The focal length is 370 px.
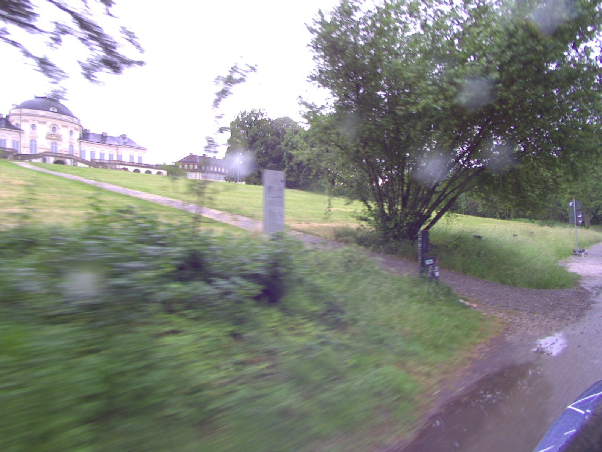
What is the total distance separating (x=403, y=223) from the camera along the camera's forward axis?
11131 millimetres

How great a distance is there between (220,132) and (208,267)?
193cm

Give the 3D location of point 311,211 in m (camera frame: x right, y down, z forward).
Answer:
(0.52, -0.70, 19.26)

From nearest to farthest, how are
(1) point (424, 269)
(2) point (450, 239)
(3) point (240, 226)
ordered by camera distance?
(1) point (424, 269)
(3) point (240, 226)
(2) point (450, 239)

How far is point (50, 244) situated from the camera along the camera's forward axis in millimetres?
4080

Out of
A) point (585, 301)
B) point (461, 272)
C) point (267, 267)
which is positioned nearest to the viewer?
point (267, 267)

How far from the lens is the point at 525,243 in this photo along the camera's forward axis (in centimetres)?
1403

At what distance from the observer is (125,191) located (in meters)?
18.2

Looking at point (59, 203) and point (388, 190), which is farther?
point (59, 203)

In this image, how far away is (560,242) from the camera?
18464 millimetres

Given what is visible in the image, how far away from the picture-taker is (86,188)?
57.7ft

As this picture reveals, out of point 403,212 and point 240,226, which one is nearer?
point 403,212

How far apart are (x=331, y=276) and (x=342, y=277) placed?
20 cm

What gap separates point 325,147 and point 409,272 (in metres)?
6.22

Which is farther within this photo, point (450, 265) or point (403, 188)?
point (403, 188)

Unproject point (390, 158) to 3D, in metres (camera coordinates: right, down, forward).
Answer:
(2.41, -1.75, 10.17)

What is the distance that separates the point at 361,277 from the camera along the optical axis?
6.67 meters

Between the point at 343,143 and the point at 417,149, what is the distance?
2.08 meters

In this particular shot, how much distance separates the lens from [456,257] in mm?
10011

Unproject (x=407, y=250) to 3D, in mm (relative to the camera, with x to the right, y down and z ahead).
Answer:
(2917, 642, 10446)

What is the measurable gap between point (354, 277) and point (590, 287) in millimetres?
6597

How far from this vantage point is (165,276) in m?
4.80

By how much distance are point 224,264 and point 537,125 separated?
7757 millimetres
